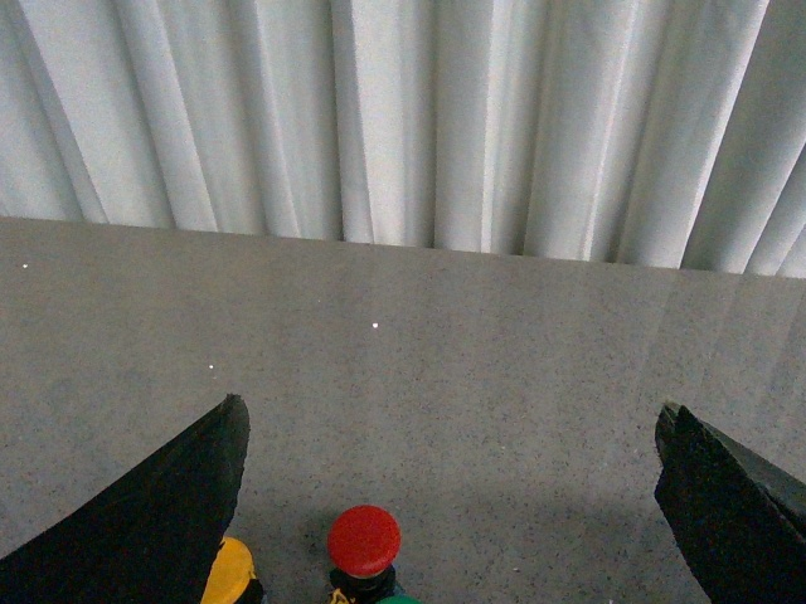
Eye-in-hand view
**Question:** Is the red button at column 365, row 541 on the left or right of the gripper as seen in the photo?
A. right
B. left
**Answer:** B. left

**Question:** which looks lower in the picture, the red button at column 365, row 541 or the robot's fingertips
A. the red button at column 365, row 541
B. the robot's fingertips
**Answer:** A. the red button at column 365, row 541

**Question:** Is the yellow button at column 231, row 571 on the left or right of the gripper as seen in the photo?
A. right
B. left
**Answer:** B. left

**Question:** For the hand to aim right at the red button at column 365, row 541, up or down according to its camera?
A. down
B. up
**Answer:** A. down

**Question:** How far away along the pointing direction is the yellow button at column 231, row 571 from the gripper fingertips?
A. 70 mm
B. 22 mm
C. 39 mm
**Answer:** A. 70 mm

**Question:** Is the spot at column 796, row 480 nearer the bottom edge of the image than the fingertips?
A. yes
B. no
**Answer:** A. yes

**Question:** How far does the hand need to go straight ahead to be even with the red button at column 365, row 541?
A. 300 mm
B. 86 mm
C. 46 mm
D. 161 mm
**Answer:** B. 86 mm

